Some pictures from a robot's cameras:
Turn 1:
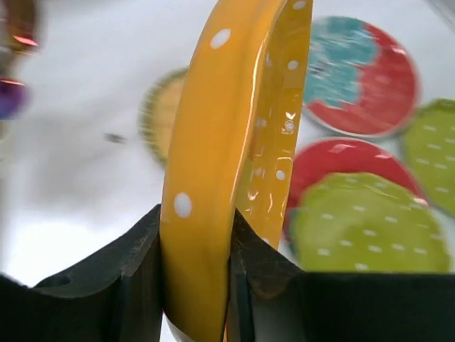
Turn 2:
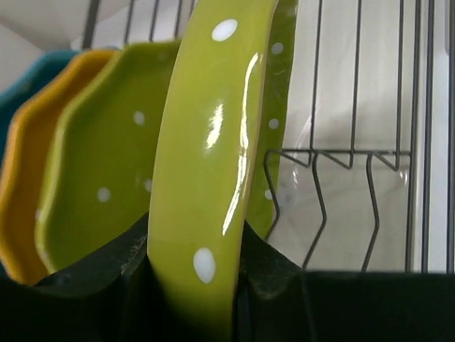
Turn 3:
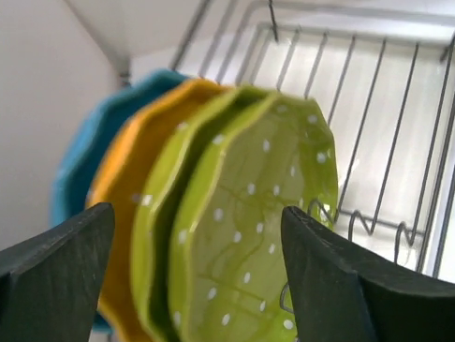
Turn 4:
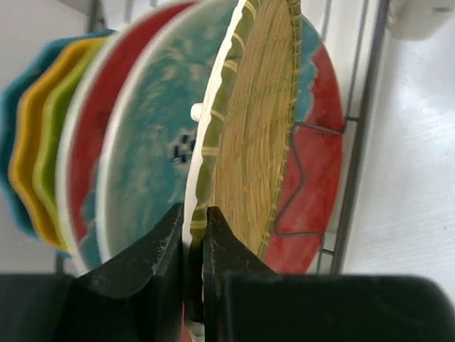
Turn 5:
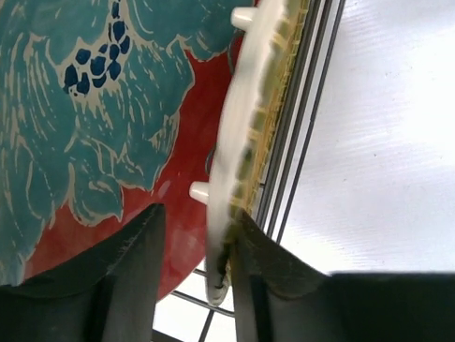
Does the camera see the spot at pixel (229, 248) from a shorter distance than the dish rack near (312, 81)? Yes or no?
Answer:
Yes.
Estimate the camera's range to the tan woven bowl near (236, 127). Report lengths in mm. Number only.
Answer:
115
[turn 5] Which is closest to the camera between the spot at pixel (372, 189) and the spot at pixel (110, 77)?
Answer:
spot at pixel (110, 77)
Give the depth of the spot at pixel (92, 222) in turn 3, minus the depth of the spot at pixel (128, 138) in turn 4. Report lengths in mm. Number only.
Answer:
-37
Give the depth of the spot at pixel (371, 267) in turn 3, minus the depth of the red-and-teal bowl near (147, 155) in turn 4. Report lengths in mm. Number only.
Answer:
-91
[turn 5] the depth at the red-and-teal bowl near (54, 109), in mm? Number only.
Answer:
122
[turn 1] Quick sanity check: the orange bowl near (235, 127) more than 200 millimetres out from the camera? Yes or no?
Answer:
No.
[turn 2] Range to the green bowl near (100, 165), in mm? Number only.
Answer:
168
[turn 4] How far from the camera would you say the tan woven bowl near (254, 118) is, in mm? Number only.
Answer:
195
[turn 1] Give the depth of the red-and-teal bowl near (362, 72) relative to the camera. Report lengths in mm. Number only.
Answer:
583
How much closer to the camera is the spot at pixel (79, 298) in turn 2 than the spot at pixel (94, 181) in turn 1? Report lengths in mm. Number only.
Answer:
408
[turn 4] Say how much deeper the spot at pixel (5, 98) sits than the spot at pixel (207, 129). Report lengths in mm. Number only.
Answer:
136
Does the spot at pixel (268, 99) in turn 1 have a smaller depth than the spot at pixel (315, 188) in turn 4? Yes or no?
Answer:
Yes.
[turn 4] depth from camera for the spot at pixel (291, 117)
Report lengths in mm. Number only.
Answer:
246
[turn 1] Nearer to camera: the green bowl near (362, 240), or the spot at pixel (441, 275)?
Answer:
spot at pixel (441, 275)
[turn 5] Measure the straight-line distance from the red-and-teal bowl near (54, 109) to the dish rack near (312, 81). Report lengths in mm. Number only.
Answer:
219
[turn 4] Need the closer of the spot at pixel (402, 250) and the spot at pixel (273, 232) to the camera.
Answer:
spot at pixel (273, 232)
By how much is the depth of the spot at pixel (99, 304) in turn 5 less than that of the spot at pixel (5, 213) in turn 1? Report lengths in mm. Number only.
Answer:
354
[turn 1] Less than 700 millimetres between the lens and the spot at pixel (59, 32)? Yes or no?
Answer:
Yes.
